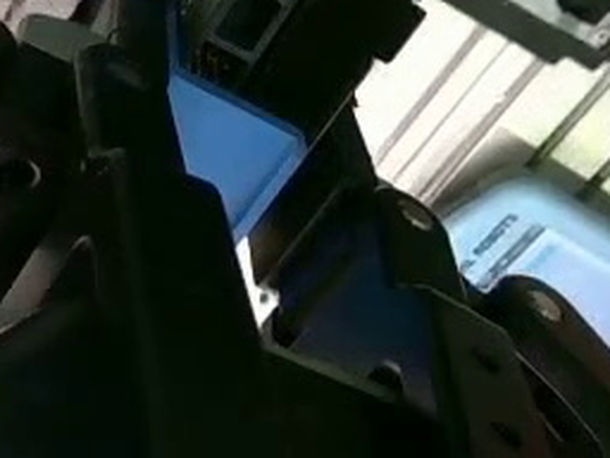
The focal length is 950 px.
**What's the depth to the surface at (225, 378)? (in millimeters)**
76 mm.

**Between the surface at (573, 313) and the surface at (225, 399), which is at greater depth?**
The surface at (573, 313).

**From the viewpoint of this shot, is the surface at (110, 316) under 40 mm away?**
Nope.

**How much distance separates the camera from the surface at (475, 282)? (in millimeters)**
560 mm.

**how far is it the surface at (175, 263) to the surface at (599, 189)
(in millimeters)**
528 mm.

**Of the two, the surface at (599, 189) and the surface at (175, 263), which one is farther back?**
The surface at (599, 189).

